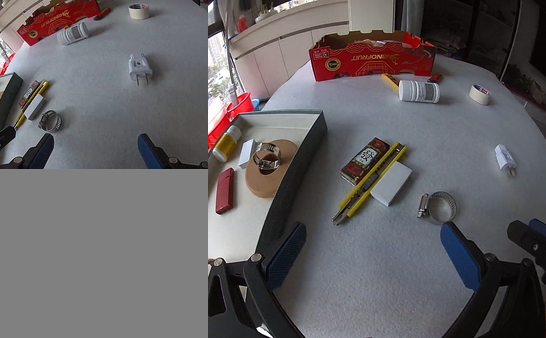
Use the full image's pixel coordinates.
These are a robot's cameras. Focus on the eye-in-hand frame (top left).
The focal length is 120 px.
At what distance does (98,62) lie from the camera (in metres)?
0.220

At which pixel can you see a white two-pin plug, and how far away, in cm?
(139, 69), 16.2 cm

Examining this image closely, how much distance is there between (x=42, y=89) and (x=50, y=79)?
0.098 feet

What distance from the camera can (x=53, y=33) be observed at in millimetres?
387

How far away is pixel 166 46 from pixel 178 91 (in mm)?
94

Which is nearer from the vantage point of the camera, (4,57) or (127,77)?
(127,77)

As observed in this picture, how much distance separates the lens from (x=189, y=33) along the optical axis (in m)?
0.204

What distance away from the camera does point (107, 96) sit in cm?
17.5

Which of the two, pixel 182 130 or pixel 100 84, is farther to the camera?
pixel 100 84

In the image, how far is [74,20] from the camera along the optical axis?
0.364 m

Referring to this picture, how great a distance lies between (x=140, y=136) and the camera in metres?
0.105

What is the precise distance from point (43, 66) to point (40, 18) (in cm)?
19.2

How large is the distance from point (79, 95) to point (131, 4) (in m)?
0.361

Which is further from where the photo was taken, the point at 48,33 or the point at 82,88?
the point at 48,33

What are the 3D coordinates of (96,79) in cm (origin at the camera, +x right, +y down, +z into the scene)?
(-1.2, -0.9, 19.9)

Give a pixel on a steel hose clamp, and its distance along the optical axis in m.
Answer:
[51, 121], 0.178 m

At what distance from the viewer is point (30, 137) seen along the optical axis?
171mm

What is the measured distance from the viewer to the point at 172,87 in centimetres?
15.3

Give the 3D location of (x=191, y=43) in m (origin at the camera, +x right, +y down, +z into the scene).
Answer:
(0.170, -0.085, 0.187)
